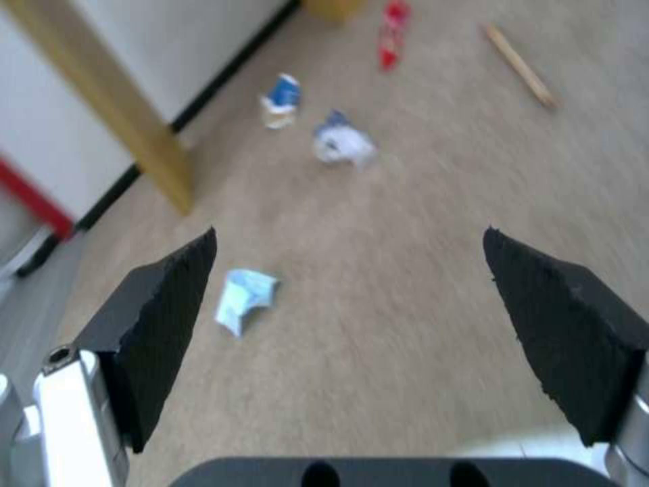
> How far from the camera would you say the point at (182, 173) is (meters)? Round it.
1.05 meters from the camera.
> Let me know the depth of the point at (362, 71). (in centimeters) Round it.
It's 81 centimeters away.
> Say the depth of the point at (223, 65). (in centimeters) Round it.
The camera is 139 centimeters from the point at (223, 65).
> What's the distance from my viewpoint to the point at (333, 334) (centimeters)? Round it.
About 47 centimeters.
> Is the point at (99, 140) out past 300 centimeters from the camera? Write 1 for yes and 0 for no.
0
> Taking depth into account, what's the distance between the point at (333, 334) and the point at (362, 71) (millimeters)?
Just about 543 millimeters.
